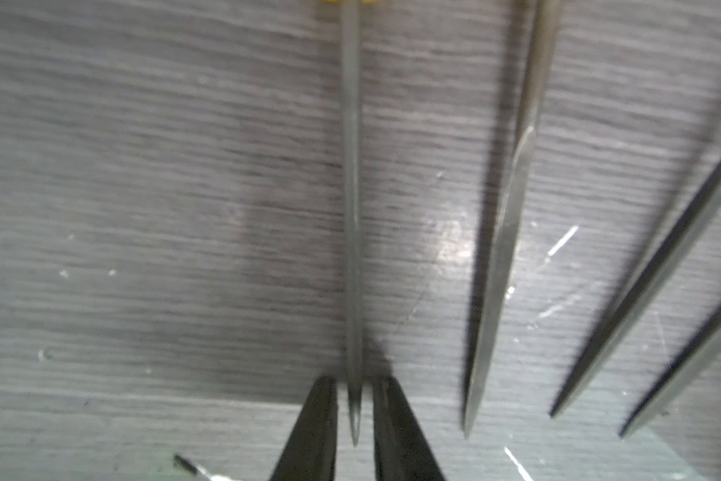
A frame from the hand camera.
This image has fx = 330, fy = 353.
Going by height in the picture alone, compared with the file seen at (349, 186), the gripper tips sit lower.
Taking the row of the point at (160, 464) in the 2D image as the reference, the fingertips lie above it.
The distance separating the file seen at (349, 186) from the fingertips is 63 mm.
